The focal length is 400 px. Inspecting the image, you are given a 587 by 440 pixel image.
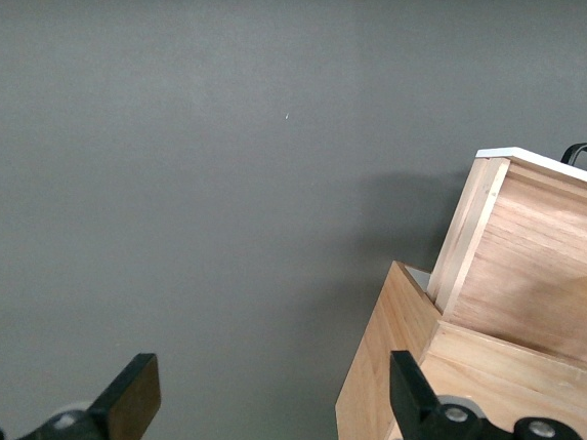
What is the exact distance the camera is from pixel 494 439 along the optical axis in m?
0.100

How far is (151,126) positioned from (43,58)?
16.4 centimetres

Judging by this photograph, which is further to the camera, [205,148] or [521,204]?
[205,148]

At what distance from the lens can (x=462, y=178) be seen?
54.7cm

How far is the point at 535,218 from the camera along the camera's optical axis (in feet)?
1.408

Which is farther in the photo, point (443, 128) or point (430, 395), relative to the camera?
point (443, 128)

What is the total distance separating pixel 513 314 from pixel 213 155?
42.8 cm

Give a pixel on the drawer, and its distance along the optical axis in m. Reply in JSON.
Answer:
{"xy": [544, 266], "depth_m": 0.438}

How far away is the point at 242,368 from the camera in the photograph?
619 mm

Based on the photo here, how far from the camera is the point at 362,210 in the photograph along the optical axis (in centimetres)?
56.1

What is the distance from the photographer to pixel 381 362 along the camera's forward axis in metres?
0.484

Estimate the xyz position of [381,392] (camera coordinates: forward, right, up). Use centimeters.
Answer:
(45.3, 10.2, -20.0)

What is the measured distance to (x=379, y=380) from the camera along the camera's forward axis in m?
0.475

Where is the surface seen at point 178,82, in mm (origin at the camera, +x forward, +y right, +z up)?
(535, -153, 183)

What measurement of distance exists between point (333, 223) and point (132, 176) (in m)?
0.291

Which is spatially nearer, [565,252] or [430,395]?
[430,395]

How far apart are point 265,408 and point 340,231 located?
1.035ft

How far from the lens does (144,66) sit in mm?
533
